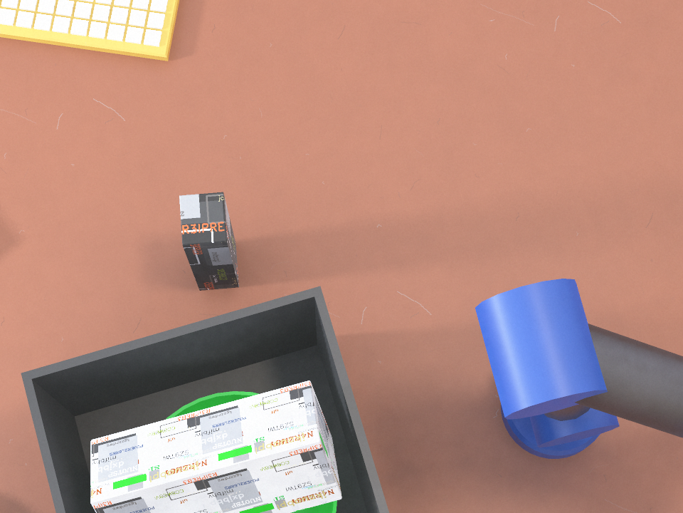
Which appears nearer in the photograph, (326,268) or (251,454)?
(251,454)

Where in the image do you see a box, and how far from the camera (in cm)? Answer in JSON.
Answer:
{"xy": [209, 240], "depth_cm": 134.4}

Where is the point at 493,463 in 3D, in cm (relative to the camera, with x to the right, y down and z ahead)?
(14.7, 19.9, 147.7)

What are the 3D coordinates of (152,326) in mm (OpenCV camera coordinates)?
(-186, 69, 1508)

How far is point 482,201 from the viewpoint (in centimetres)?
154.1

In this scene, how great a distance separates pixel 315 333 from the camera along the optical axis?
1444 mm

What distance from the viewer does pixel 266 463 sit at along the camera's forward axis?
1.22 m

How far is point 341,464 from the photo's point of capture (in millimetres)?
1473

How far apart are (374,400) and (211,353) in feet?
0.62

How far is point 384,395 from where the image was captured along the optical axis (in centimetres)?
149.2

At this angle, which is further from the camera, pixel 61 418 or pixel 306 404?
pixel 61 418

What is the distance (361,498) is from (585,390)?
1.448ft

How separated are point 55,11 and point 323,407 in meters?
0.49

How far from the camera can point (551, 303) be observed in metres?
1.09

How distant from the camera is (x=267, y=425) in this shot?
1234 mm

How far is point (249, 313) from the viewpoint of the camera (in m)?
1.29

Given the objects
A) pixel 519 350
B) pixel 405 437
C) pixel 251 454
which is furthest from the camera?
pixel 405 437

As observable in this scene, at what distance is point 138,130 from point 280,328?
307mm
